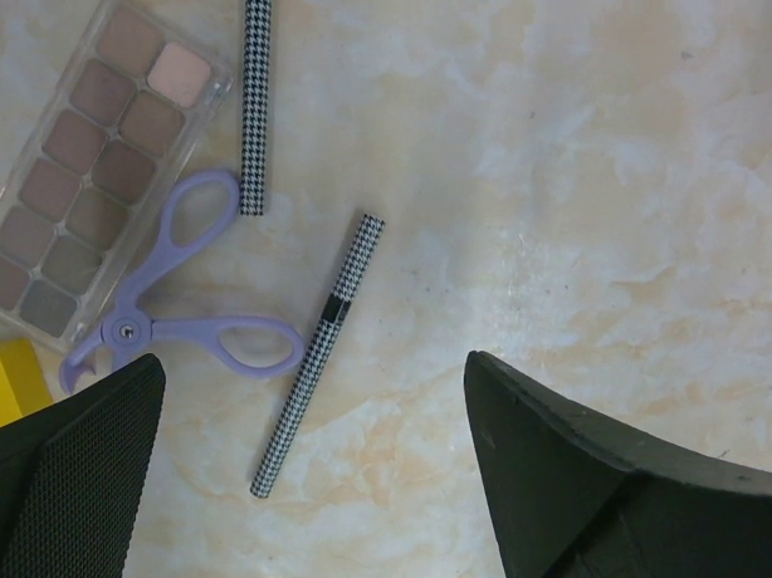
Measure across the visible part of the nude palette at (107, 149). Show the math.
Real size: about 13.1 cm
Opposite edges: (11, 324), (174, 29)
Apparent size = sqrt((174 - 11)^2 + (324 - 29)^2) = 337 px
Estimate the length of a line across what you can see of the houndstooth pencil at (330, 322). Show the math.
Real size: about 12.8 cm
Opposite edges: (256, 496), (375, 218)
Apparent size = sqrt((375 - 256)^2 + (496 - 218)^2) = 302 px
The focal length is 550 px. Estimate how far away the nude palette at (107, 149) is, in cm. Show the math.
Distance from the camera = focal length * real size / apparent size = 550 * 13.1 / 337 = 21.4 cm
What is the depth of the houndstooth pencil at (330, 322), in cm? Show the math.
Distance from the camera = focal length * real size / apparent size = 550 * 12.8 / 302 = 23.3 cm
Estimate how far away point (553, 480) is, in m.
0.094
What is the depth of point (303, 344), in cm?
22.9
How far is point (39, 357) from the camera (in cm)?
22.3
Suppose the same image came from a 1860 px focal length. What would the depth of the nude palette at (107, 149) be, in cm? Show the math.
Distance from the camera = focal length * real size / apparent size = 1860 * 13.1 / 337 = 72.3 cm
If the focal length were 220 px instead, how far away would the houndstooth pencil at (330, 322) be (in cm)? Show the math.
Distance from the camera = focal length * real size / apparent size = 220 * 12.8 / 302 = 9.3 cm
